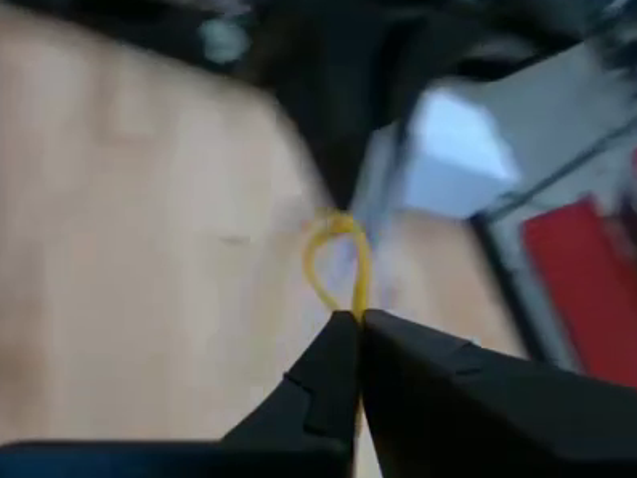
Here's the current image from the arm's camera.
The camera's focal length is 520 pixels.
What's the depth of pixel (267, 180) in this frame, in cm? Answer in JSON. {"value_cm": 43.5}
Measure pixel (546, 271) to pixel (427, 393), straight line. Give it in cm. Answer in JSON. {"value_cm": 148.6}
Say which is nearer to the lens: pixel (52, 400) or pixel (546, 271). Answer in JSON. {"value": "pixel (52, 400)"}
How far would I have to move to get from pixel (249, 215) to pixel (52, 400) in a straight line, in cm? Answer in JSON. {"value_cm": 19.6}
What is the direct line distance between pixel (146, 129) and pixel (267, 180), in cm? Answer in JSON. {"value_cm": 10.5}
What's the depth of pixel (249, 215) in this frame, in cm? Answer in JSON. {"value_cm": 40.1}
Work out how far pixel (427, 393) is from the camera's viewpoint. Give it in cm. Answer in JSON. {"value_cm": 7.0}
